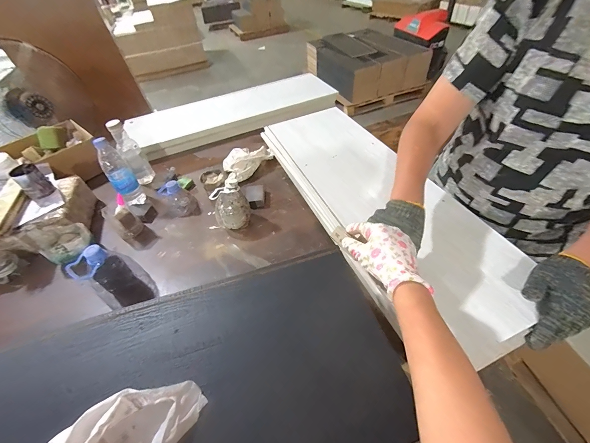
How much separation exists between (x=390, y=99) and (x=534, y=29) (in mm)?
2398

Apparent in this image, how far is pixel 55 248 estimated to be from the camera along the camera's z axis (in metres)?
0.676

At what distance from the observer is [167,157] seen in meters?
1.027

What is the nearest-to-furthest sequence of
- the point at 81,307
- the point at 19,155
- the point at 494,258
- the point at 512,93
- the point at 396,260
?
the point at 396,260 → the point at 512,93 → the point at 494,258 → the point at 81,307 → the point at 19,155

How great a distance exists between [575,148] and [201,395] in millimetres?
694

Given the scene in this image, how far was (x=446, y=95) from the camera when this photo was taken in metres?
0.543

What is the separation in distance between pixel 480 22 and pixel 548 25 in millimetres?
94

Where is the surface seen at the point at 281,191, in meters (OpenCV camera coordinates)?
(-0.042, -0.093, 0.845)

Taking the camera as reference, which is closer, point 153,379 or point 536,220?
point 153,379

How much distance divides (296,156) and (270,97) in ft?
1.714

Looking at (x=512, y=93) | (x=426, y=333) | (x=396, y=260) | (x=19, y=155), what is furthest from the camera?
(x=19, y=155)

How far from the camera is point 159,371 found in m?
0.386

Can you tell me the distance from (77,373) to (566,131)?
2.772ft

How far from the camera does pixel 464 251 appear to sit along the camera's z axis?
21.63 inches

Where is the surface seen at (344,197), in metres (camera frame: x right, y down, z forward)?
(0.133, -0.063, 0.735)

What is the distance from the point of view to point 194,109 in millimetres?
1169

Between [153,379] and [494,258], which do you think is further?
[494,258]

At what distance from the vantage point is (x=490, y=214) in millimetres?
612

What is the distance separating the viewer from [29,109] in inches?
45.78

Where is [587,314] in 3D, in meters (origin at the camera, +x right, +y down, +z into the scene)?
(0.459, 0.146, 0.433)

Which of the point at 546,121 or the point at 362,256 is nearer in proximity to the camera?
the point at 362,256

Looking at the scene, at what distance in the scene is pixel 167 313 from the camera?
441 millimetres

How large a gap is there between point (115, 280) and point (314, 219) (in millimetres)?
477
